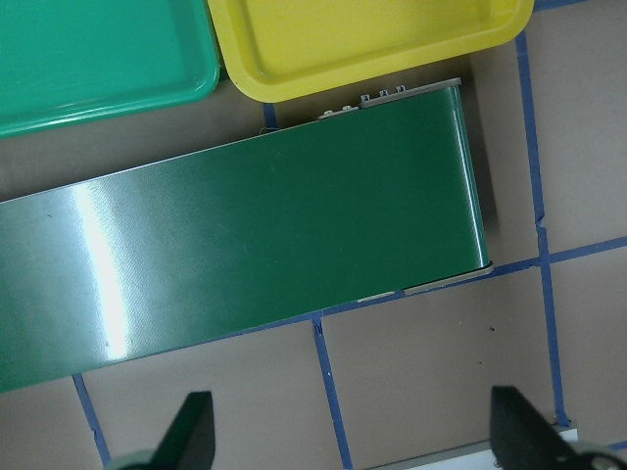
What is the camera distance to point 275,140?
352 mm

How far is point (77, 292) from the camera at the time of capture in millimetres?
365

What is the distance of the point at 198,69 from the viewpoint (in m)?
0.392

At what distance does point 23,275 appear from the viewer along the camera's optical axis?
0.360 meters

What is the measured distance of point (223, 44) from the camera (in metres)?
0.372

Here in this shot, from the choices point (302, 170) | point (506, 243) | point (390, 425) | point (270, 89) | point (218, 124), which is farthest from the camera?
point (390, 425)

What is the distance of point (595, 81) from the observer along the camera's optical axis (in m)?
0.425

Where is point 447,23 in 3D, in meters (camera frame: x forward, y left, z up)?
(0.405, -0.117, 0.188)

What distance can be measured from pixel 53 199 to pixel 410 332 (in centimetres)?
34.6

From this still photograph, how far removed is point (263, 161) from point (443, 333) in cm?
26.1

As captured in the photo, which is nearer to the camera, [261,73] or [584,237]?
[261,73]

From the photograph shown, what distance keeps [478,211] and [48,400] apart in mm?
451

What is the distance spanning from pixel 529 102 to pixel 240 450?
1.489 feet

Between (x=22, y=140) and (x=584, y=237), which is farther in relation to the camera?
(x=584, y=237)

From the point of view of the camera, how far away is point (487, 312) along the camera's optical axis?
46.7 centimetres

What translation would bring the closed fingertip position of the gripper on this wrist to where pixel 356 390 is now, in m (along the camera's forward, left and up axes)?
(0.316, -0.031, -0.105)

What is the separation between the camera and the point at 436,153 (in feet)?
1.182

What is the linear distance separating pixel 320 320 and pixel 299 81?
0.749 feet

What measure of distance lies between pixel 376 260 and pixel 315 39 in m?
0.202

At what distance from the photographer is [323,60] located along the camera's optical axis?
16.00 inches

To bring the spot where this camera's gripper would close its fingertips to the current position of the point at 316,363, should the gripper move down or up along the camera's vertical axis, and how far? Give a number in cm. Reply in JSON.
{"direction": "down", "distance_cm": 7.4}

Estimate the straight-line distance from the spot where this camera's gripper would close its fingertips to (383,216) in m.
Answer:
0.224

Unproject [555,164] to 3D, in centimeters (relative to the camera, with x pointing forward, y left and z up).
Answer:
(43.9, -23.2, 6.8)

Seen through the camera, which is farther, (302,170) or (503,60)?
(503,60)

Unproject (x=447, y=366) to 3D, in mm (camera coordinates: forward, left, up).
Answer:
(477, -138, -138)

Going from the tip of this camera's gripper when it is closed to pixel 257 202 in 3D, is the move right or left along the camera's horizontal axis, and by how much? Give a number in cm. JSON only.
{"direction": "left", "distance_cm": 5.8}

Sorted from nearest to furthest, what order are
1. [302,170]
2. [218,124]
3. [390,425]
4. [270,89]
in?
[302,170] < [270,89] < [218,124] < [390,425]
